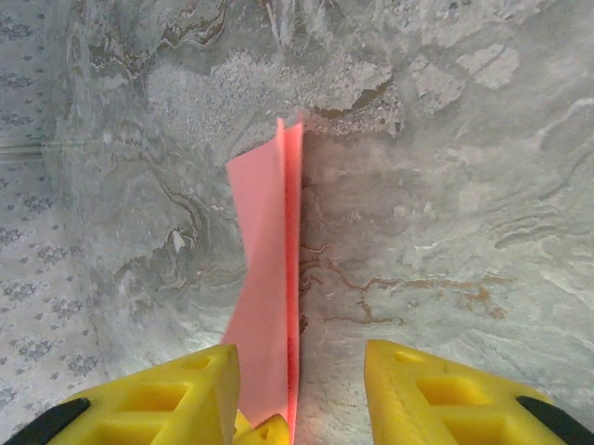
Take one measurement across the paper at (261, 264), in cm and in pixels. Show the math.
Real size ≈ 15.0 cm
Edge pixels: (259, 422), (263, 145)
Size in the image = √((263 − 259)² + (422 − 145)²) = 277 px
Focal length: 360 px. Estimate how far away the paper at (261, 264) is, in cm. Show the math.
Depth = focal length × real size / size in the image = 360 × 15.0 / 277 = 19.5 cm
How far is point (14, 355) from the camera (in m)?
0.632
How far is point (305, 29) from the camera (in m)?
0.152
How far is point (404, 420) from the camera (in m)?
0.062
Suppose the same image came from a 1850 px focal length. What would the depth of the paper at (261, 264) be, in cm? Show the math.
Depth = focal length × real size / size in the image = 1850 × 15.0 / 277 = 100.2 cm
